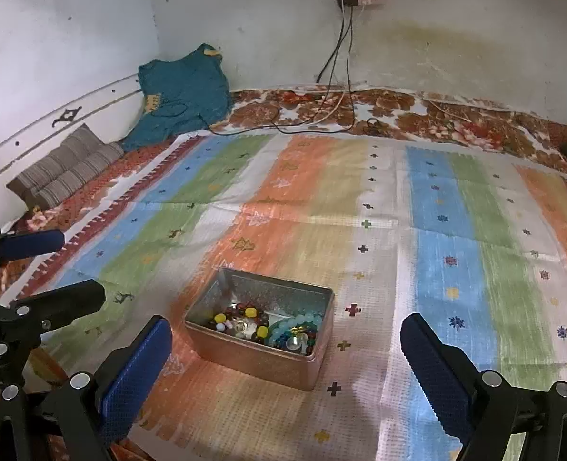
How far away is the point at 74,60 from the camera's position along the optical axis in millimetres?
779

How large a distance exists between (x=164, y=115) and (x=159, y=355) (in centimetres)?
107.7

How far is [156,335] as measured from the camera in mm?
95

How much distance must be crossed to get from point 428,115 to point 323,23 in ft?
1.755

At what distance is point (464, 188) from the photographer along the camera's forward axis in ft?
1.817

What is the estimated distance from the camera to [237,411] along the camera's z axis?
24.8 centimetres

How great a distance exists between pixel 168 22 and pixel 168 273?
1.333m

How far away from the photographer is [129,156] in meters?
0.867

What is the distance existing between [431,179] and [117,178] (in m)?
0.836

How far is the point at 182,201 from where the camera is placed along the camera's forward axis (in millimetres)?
602

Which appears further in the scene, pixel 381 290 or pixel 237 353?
pixel 381 290

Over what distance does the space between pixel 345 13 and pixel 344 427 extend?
46.65 inches

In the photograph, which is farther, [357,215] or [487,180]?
[487,180]

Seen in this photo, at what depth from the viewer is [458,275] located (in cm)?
37.1

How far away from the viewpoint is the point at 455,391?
0.064 m

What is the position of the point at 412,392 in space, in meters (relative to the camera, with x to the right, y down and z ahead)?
(0.133, 0.166, 0.247)

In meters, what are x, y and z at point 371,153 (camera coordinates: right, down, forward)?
(0.220, -0.197, 0.702)

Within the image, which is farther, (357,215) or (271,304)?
(357,215)

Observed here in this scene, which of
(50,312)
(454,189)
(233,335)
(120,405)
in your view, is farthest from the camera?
(454,189)

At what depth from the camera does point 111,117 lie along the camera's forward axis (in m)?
1.002

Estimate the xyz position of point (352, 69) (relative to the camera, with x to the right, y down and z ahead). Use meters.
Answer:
(0.262, -0.627, 0.996)

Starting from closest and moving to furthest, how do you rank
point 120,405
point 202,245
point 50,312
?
point 120,405 → point 50,312 → point 202,245

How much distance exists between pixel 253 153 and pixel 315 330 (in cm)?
54.1
